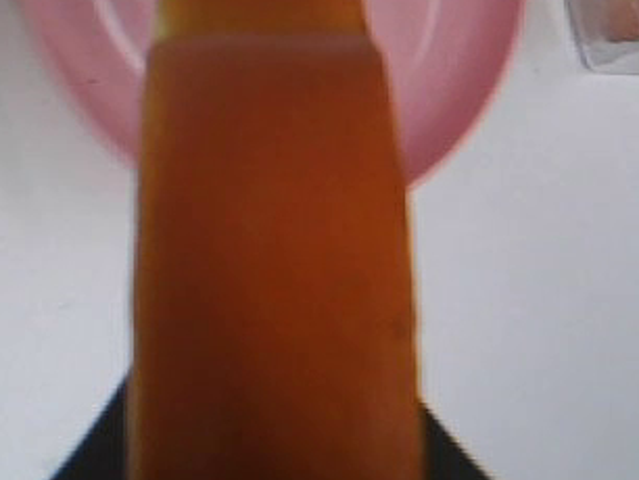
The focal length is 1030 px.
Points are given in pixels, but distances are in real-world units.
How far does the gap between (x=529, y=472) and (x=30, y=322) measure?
0.761 ft

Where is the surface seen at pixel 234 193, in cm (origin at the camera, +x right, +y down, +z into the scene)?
(-0.6, -0.3, 6.7)

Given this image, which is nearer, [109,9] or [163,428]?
[163,428]

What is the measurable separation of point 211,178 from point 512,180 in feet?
1.30

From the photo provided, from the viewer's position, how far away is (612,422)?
19.21 inches

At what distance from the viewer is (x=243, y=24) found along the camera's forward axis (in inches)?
3.16

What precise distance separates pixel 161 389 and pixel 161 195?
1.2cm

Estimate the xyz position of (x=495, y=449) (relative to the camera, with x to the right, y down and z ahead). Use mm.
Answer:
(75, 89, 458)

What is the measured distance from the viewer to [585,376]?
0.48 m

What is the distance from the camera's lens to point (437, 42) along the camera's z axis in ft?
1.37

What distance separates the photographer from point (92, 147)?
1.191 feet

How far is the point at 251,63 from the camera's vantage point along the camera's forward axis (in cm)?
7.2

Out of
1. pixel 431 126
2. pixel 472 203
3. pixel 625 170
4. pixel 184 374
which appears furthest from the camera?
pixel 625 170

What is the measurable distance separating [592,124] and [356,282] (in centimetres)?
42.3

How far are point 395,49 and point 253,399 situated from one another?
0.36 m

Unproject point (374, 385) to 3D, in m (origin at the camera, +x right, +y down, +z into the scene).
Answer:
(0.003, 0.009, 0.067)

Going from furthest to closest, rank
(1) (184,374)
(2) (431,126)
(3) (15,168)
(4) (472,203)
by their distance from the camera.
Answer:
(4) (472,203) > (2) (431,126) > (3) (15,168) > (1) (184,374)

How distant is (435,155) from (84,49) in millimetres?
140

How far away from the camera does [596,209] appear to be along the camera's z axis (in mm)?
475

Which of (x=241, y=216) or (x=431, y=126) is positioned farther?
(x=431, y=126)

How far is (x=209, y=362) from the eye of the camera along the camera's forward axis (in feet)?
0.22

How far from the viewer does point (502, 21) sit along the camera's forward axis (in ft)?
1.35
